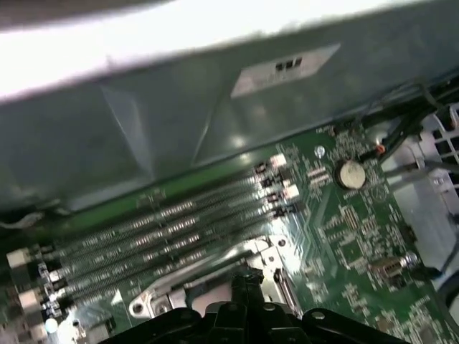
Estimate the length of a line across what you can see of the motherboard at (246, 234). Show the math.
Real span ≈ 25.2 cm
Edge pixels: (23, 234), (412, 234)
Span in the image = 412 − 23 = 389 px
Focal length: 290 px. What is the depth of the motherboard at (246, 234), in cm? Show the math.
Distance from the camera = focal length × real span / span in the image = 290 × 25.2 / 389 = 18.8 cm
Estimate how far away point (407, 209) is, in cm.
22.8
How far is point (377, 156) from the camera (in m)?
0.21
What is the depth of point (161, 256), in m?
0.17
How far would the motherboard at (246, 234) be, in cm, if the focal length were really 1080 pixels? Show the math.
Distance from the camera = focal length × real span / span in the image = 1080 × 25.2 / 389 = 70.0 cm
